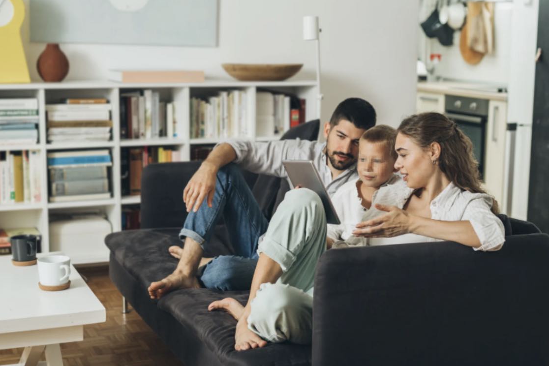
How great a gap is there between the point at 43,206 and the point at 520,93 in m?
3.10

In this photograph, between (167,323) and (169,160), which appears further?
(169,160)

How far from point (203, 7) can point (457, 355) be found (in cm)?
273

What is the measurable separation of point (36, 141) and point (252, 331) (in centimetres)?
214

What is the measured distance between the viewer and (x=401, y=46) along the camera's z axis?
4.77m

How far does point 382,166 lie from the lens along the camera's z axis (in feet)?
7.94

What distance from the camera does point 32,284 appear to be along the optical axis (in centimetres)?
235

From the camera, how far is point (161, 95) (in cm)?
423

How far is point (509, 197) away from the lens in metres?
5.20

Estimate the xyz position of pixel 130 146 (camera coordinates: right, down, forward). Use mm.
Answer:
(-757, -190, 4074)

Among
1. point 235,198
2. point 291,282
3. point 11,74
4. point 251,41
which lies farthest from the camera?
point 251,41

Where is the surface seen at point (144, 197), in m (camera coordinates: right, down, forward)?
(-0.54, 0.06, 3.24)

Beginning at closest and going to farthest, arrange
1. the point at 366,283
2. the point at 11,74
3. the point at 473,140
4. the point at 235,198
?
the point at 366,283, the point at 235,198, the point at 11,74, the point at 473,140

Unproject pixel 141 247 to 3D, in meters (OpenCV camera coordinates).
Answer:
(-0.51, 0.25, 2.97)

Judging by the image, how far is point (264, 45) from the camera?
4379mm

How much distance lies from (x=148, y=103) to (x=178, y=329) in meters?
1.89

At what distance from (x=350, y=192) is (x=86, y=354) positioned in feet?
3.82

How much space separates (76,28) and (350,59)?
161cm

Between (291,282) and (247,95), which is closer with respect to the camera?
(291,282)

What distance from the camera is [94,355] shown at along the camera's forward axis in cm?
285

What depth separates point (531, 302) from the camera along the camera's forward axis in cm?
205

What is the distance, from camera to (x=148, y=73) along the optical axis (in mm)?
3876

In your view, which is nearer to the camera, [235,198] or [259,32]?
[235,198]
